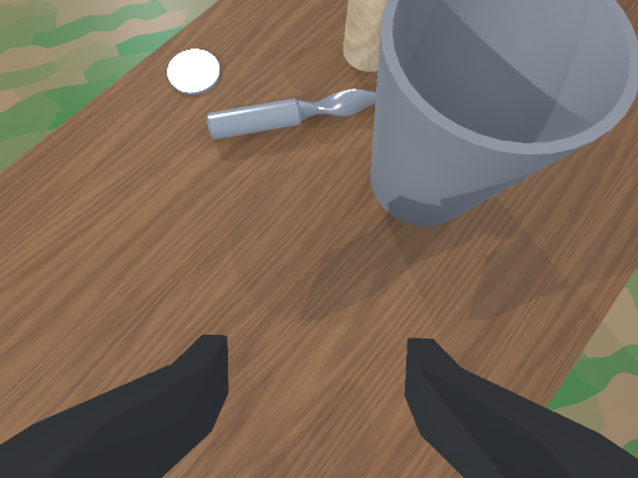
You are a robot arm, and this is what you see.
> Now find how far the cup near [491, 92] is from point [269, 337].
0.13 m.
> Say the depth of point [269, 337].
0.16 m.
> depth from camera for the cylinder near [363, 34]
0.17 m.
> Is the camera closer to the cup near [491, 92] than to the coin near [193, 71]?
Yes.
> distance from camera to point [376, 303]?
0.16 m.
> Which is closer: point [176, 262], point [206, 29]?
Point [176, 262].
